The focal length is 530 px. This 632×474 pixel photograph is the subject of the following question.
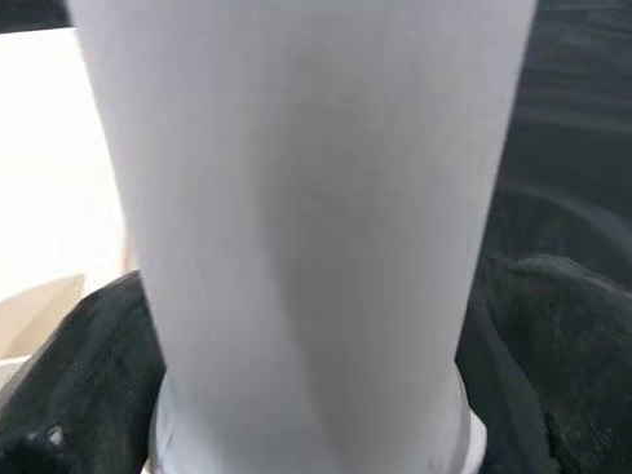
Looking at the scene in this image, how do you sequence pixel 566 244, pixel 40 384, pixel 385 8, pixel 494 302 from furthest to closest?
pixel 566 244
pixel 494 302
pixel 40 384
pixel 385 8

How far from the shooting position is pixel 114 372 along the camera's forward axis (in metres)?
0.065

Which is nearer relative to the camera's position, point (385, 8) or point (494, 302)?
point (385, 8)

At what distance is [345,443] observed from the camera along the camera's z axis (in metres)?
0.059

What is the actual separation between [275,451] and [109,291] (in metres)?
0.035

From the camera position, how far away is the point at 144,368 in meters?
0.070

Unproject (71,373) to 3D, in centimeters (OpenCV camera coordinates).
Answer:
(-2.9, 1.6, 6.2)

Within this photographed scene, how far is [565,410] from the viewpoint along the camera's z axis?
7.3cm

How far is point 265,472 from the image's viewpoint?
62 millimetres

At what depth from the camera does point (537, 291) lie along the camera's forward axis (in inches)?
3.26

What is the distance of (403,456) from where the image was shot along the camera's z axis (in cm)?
6.2

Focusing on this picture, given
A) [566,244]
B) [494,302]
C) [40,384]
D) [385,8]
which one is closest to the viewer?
[385,8]

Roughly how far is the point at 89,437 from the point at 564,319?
0.065 m

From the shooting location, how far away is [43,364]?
6.4cm

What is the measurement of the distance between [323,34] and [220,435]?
1.83 inches

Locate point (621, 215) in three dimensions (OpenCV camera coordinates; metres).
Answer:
(0.127, -0.009, 0.220)

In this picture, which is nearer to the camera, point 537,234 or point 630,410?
point 630,410

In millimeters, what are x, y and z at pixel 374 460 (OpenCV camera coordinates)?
(7, 26, 61)

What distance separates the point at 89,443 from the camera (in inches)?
2.36

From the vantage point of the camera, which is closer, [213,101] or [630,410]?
[213,101]
